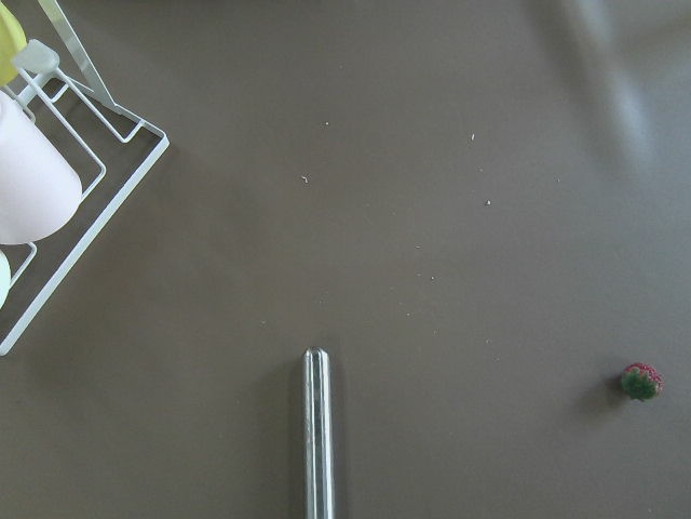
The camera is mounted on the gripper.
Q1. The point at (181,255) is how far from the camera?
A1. 435 mm

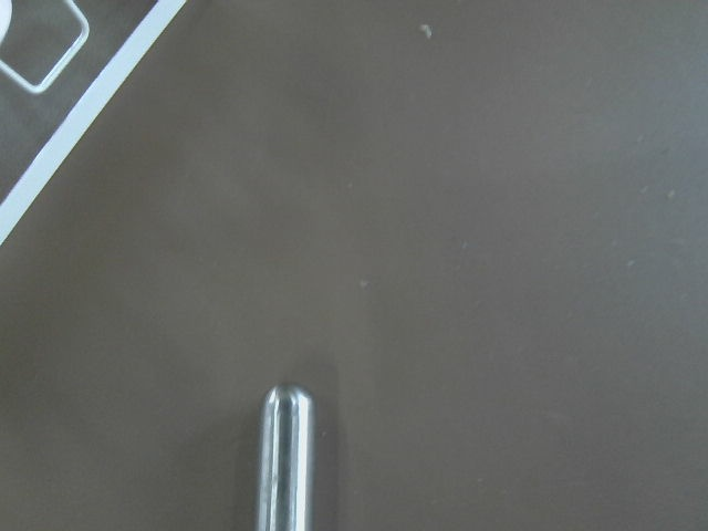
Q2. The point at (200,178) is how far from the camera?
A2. 254 mm

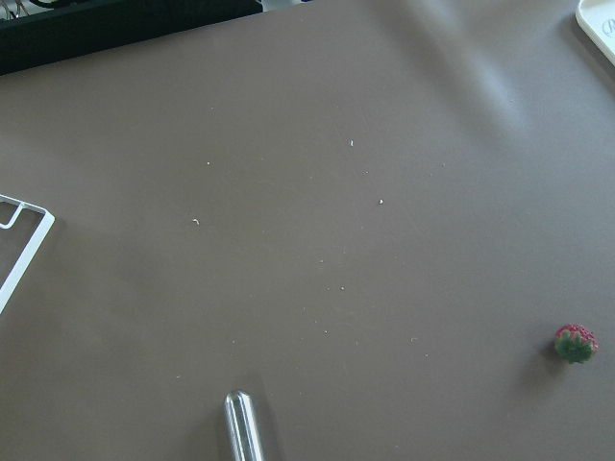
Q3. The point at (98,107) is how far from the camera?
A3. 461 mm

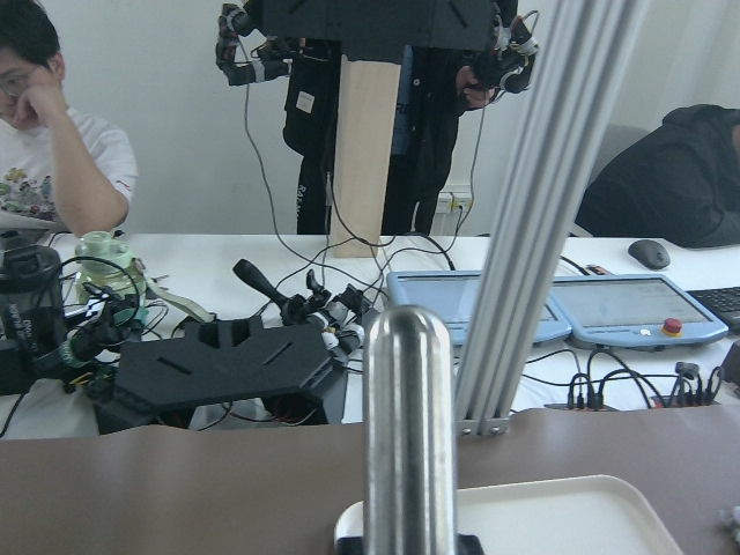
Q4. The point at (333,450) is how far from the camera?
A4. 561 mm

